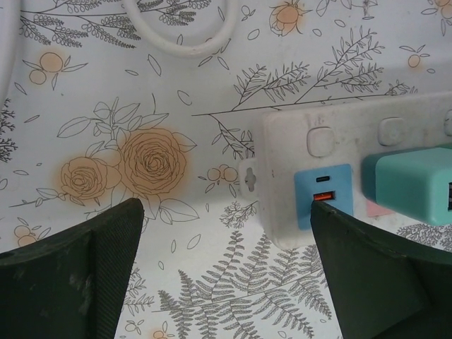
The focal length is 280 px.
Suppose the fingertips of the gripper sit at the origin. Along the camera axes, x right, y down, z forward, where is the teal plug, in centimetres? (8.1, -1.3, -2.8)
